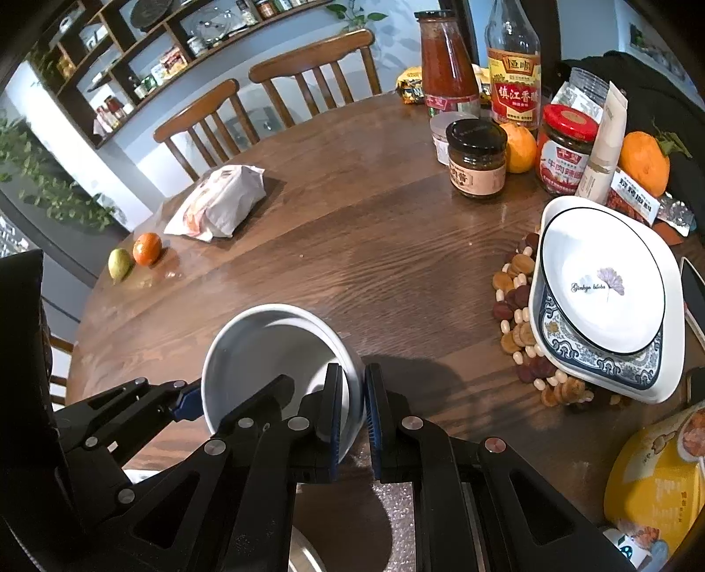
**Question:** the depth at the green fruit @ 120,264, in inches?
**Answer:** Around 16.2 inches.

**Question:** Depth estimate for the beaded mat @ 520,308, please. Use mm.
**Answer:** Around 165 millimeters.

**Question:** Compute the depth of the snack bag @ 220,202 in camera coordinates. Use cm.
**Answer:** Around 30.1 centimeters.

